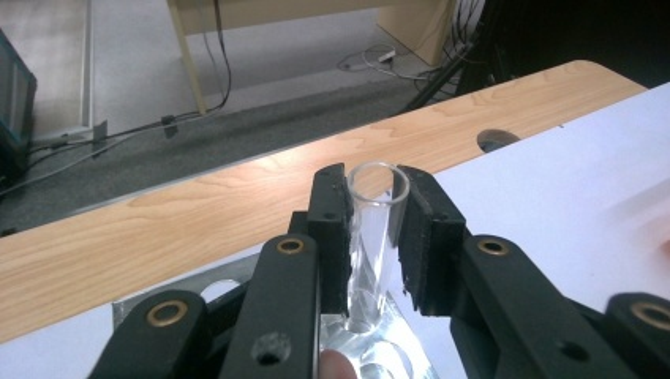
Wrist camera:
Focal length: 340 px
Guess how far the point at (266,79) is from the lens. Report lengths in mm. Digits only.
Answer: 1670
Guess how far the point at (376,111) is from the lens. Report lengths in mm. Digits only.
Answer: 1518
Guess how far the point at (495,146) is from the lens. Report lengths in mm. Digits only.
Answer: 343
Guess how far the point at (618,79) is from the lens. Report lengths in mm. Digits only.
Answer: 435
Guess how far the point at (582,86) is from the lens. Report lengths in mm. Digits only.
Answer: 425
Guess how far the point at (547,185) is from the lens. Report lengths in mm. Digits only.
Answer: 280
